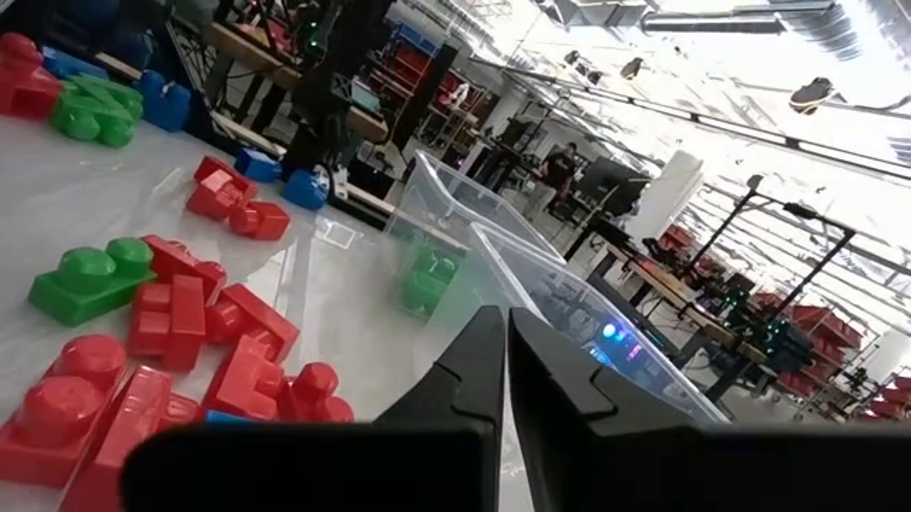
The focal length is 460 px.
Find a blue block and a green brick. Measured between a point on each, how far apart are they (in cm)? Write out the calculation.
Blue block: pixel (254, 164), depth ≈ 64.4 cm
Green brick: pixel (90, 286), depth ≈ 28.4 cm
Difference across the image ≈ 15.7 cm
Depth difference = 64.4 - 28.4 = 36.0 cm
Distance = √(difference across the image² + depth difference²) = √(15.7² + 36.0²) = 39.3 cm
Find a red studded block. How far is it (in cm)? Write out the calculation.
Location: (261, 221)
Edges: (258, 238), (261, 202)
Size in the image = √((261 - 258)² + (238 - 202)²) = 36 px
Actual size ≈ 4.1 cm
Distance from the camera = focal length · actual size / size in the image = 460 · 4.1 / 36 = 52.4 cm
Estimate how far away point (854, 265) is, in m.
4.121
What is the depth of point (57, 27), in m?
0.595
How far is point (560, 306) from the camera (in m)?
0.511
